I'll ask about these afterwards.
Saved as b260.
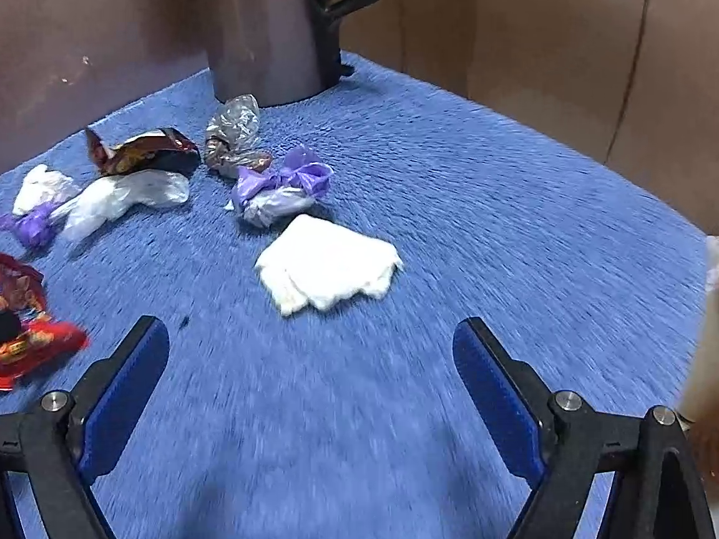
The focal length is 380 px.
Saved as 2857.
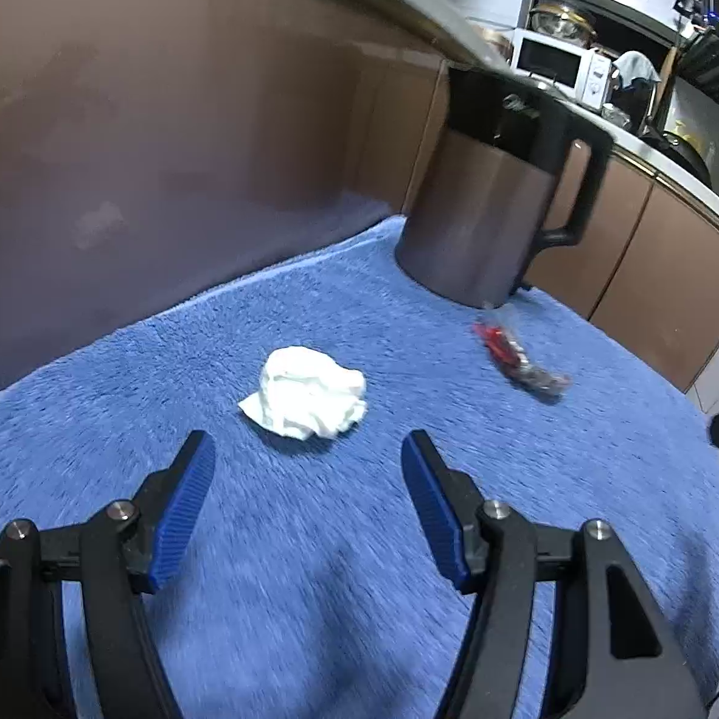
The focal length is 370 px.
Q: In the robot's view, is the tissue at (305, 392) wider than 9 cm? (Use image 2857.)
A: No
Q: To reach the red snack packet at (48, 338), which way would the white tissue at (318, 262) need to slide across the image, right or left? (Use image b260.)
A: left
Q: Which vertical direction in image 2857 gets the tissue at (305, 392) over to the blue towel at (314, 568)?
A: down
